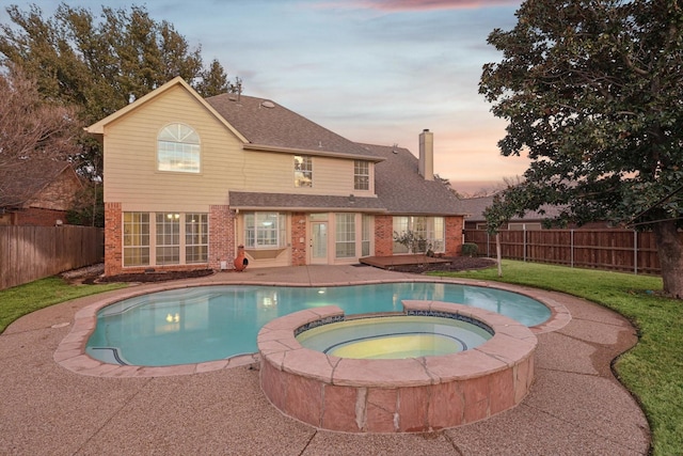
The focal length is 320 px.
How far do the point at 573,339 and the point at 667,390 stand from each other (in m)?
1.90

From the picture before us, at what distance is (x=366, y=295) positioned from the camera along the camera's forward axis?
1030 cm

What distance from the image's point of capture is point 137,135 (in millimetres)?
13117

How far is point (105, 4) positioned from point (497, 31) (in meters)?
29.4

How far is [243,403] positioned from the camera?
11.9 feet

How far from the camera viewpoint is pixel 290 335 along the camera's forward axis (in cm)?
444

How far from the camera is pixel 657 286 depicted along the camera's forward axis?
1032 centimetres

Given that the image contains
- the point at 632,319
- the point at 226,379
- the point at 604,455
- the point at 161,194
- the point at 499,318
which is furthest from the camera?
the point at 161,194

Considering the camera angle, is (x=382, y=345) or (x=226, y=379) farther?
(x=382, y=345)

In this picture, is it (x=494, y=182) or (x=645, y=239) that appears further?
(x=494, y=182)

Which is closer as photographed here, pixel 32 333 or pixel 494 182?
pixel 32 333

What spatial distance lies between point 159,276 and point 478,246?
18.9 metres

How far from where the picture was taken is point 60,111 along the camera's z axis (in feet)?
41.0

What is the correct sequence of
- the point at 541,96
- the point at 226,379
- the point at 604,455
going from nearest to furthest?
the point at 604,455
the point at 226,379
the point at 541,96

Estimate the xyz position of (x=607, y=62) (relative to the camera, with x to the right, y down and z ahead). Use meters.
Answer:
(7.04, -4.38, 8.55)

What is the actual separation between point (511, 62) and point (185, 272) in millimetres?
13762

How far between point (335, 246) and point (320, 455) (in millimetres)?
13450

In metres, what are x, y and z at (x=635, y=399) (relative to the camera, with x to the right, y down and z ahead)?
(3.33, 1.95, 3.67)

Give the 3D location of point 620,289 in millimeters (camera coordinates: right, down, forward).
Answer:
(8433, 1870, 9773)

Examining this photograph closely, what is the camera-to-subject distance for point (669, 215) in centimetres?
821

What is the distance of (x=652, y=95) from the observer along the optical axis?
7422mm

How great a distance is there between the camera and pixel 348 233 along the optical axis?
16.5 m

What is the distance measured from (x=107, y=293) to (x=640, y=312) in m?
14.0
